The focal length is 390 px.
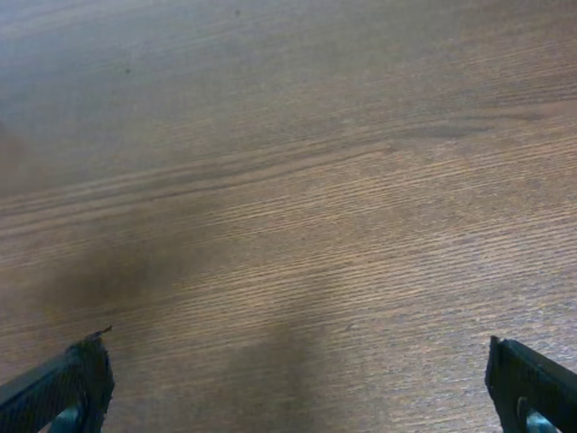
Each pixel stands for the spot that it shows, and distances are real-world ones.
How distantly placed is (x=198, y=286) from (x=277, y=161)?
0.096 m

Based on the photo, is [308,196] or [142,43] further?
[142,43]

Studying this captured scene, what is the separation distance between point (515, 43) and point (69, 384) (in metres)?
0.337

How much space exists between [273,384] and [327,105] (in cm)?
19.0

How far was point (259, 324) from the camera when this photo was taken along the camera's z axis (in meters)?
0.202

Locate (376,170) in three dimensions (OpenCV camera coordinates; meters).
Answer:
(0.055, -0.029, 0.242)

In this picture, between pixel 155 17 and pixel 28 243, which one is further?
pixel 155 17

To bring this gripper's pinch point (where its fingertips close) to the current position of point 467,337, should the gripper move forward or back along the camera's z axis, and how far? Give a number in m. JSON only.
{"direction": "forward", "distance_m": 0.085}

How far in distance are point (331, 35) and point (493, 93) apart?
0.141 metres

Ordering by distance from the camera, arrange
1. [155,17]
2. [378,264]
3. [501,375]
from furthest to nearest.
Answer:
[155,17] → [378,264] → [501,375]

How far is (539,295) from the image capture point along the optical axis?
18.4 cm

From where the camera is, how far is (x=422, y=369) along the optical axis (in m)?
0.176

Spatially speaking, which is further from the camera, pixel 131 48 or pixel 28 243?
pixel 131 48

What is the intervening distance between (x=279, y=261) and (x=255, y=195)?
0.165ft

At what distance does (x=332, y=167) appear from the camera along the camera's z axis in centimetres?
24.9

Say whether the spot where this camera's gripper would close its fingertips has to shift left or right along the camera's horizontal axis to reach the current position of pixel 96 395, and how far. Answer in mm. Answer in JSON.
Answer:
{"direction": "left", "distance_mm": 47}

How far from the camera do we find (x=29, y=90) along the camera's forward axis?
35.8 cm

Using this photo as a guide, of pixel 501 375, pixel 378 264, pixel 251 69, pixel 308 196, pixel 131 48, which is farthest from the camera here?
pixel 131 48

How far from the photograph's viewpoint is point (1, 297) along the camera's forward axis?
240mm

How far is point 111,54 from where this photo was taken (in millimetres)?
368

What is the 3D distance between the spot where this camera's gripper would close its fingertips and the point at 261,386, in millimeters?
103

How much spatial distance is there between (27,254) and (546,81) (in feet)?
1.192

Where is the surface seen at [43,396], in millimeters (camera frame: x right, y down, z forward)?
(-45, 33, 72)

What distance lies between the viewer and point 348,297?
0.201 m

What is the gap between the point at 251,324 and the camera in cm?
20.3

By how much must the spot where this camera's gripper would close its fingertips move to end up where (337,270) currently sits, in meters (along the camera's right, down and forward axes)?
(0.023, -0.006, 0.116)

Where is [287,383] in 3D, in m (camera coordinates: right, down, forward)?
(0.000, 0.079, 0.184)
